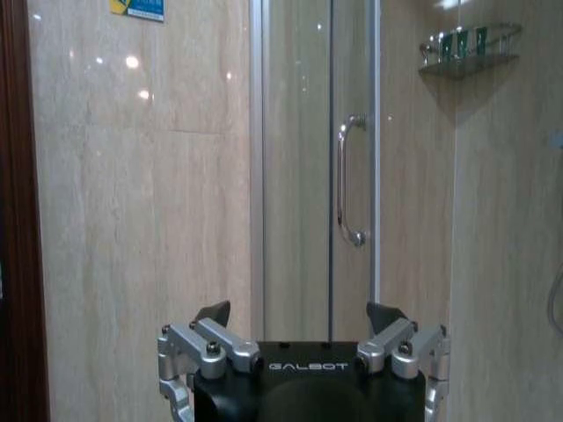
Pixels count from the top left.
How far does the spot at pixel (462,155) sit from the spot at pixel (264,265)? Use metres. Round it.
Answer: Best guess: 0.85 m.
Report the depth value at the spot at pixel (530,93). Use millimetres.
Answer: Looks like 913 mm.
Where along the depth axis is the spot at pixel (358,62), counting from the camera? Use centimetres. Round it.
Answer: Around 46 cm.
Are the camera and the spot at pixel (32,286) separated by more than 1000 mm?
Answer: No
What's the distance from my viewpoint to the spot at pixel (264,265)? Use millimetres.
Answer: Somewhere near 829 mm.
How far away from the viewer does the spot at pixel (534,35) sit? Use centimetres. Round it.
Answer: Looks like 90 cm.
